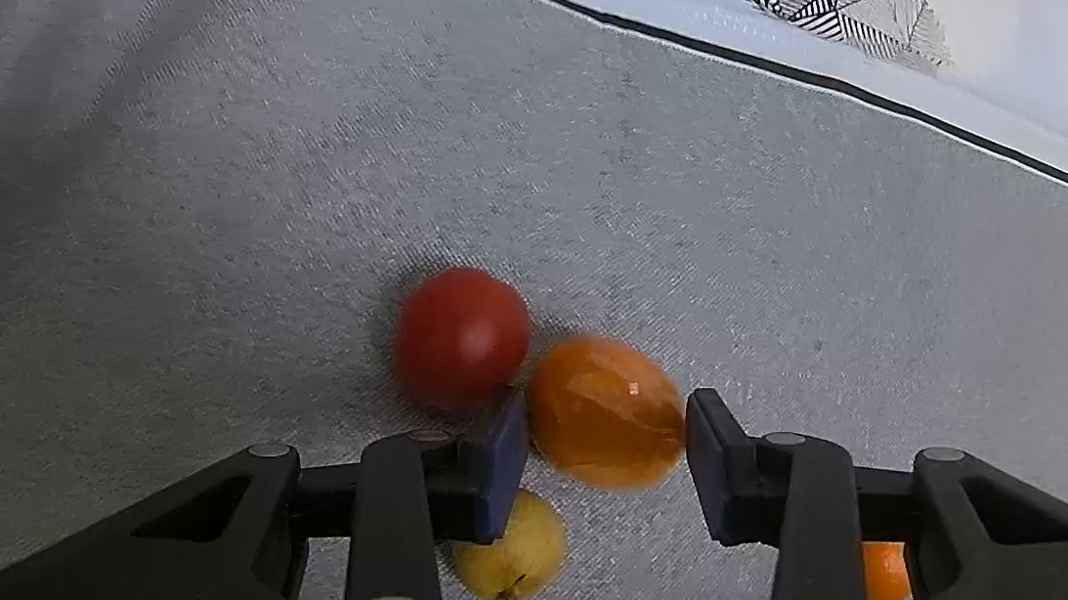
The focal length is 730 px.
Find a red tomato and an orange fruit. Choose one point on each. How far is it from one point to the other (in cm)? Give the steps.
Red tomato: pixel (459, 350), depth ≈ 15.9 cm
Orange fruit: pixel (606, 415), depth ≈ 14.2 cm
Offset in the image plane ≈ 3.4 cm
Depth offset = 15.9 − 14.2 = 1.7 cm
Straight-line distance = √(offset in the image plane² + depth offset²) = √(3.4² + 1.7²) = 3.8 cm
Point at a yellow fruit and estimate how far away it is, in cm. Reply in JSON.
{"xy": [502, 570], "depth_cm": 14.7}
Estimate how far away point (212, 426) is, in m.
0.149
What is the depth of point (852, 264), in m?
0.245
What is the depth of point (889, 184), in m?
0.266
